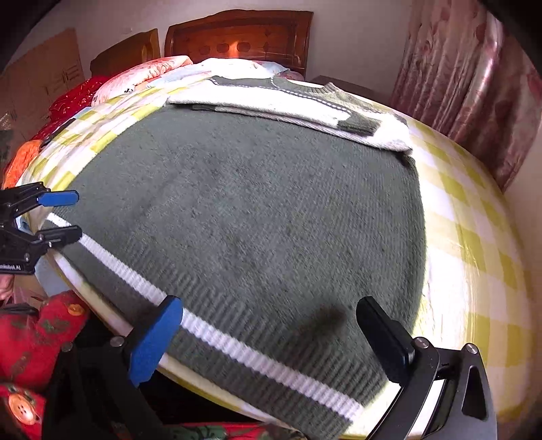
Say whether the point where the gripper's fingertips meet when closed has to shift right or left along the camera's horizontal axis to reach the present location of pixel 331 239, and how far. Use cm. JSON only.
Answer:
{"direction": "right", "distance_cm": 4.3}

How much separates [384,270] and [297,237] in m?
0.070

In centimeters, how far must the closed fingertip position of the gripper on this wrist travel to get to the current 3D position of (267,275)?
1.2

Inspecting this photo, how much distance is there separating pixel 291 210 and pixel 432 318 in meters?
0.147

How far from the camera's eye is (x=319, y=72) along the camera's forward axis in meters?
1.310

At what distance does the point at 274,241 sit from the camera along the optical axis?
0.145 meters

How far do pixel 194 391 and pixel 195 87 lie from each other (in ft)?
1.501

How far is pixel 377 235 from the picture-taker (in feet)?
0.495

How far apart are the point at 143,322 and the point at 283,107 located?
27.7cm

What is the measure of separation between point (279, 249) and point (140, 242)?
4.27 inches

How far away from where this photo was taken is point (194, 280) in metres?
0.127

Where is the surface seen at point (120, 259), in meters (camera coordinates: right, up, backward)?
(-0.118, -0.018, -0.133)

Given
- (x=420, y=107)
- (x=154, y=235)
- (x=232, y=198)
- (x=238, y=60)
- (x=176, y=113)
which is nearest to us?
(x=154, y=235)

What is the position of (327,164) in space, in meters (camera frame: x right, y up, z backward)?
(0.057, 0.072, -0.196)

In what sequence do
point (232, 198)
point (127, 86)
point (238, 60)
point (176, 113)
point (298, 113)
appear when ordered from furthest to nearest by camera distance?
point (238, 60) > point (127, 86) > point (176, 113) > point (298, 113) > point (232, 198)

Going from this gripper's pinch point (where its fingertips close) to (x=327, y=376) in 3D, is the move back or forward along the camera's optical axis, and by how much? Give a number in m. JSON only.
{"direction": "back", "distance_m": 0.032}

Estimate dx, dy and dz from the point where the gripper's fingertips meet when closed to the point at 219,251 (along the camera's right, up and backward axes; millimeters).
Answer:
(-36, 26, -11)

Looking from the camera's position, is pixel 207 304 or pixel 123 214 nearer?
pixel 207 304

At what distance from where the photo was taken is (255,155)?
19.9 cm

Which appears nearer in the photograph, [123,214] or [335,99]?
[123,214]

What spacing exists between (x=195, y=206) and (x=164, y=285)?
0.226 feet

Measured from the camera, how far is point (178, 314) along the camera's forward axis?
10.1cm

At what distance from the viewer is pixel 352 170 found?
7.63 inches

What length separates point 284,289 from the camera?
127 mm

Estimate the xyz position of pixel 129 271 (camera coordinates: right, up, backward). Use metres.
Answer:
(-0.104, -0.026, -0.128)

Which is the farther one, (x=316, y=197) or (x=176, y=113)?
(x=176, y=113)

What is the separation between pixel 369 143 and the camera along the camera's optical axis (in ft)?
0.735
